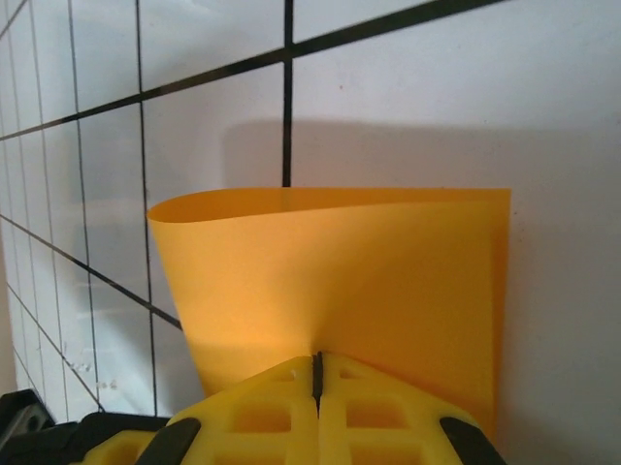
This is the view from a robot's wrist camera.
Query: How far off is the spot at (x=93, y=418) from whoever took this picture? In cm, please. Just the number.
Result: 13.0
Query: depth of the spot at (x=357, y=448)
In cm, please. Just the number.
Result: 5.7
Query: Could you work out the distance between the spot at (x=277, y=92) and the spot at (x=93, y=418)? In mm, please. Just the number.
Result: 124
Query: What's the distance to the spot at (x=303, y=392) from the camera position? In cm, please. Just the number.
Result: 7.2
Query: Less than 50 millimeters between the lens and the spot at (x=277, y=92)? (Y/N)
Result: N.
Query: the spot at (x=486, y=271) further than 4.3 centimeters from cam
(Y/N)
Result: Y.
